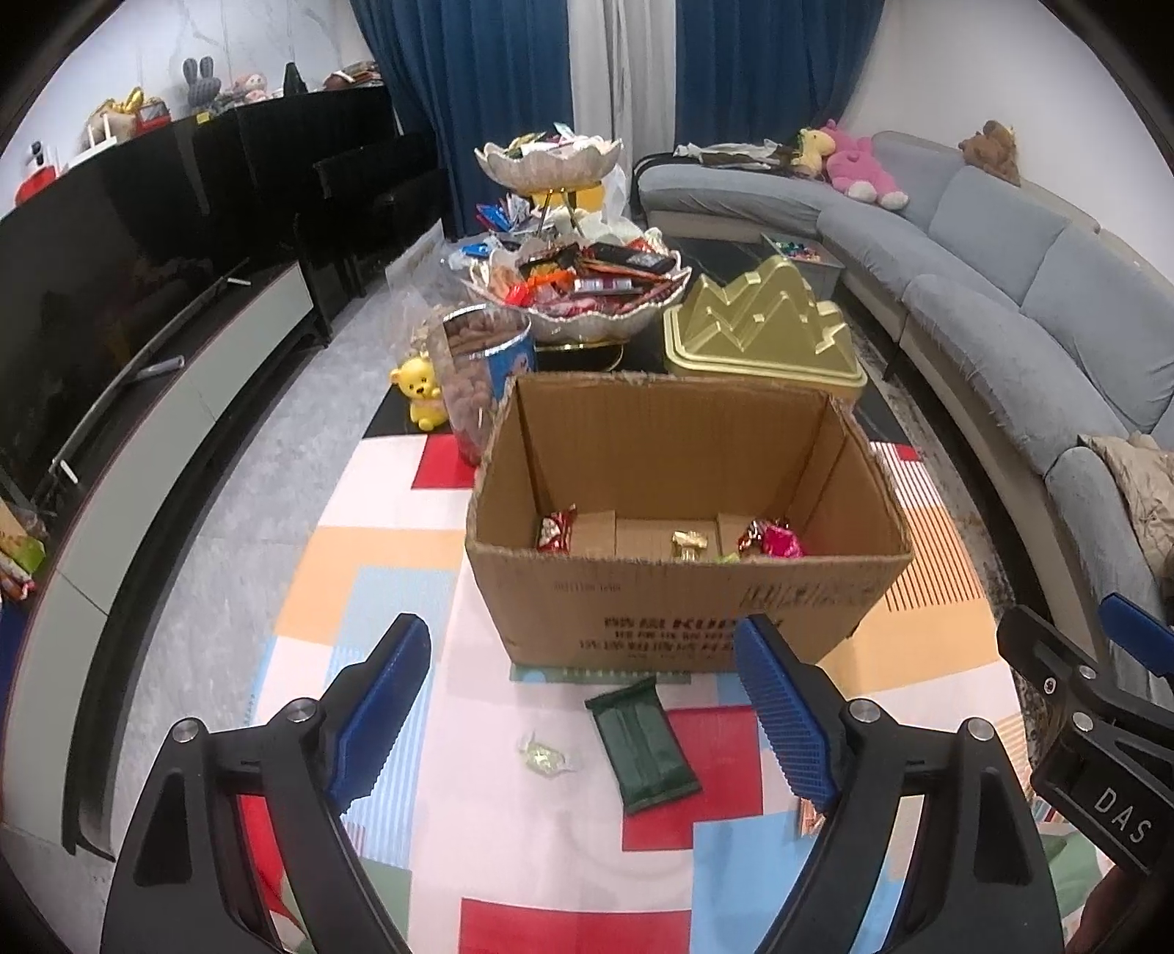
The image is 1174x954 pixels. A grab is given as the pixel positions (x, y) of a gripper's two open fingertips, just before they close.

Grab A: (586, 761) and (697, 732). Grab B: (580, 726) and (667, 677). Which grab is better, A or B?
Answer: A

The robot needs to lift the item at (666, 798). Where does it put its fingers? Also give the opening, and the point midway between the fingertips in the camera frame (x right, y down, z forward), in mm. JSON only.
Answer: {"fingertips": [[592, 763], [690, 729]], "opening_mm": 73, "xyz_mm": [42, 172, 278]}

